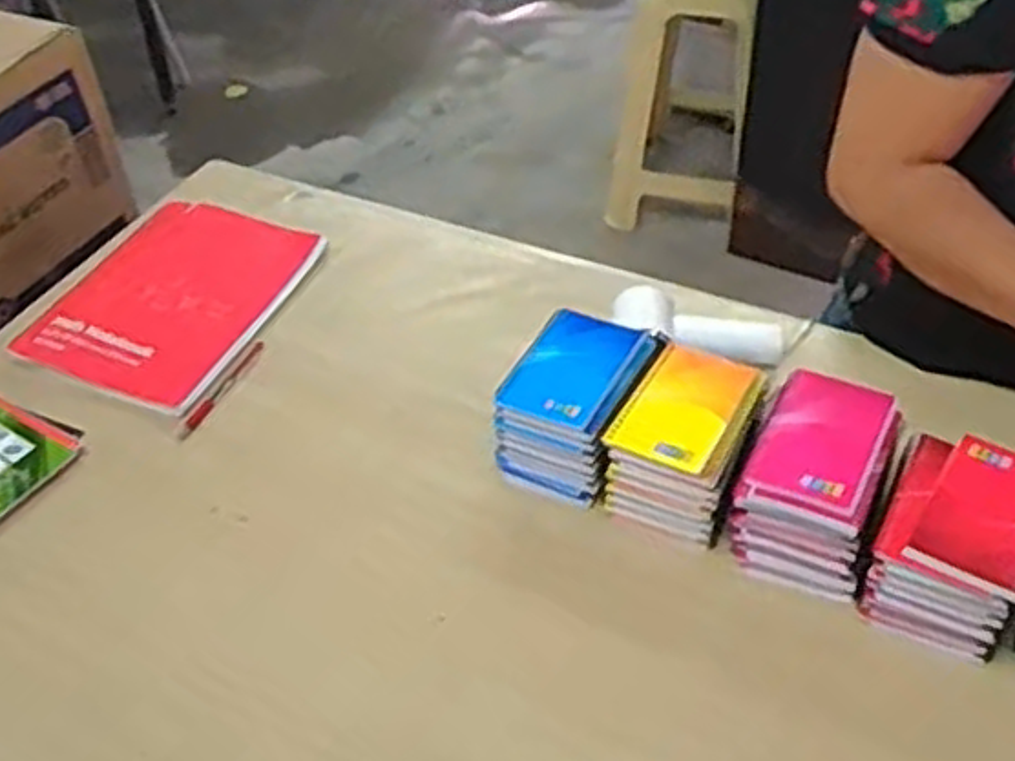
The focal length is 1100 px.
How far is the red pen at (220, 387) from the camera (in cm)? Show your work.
Edges: (263, 341), (178, 437)
Actual size across the view ≈ 12.9 cm
Size in pixels = √((263 − 178)² + (437 − 341)²) = 128 px
Depth = focal length × actual size ÷ size in pixels = 1100 × 12.9 ÷ 128 = 110.9 cm
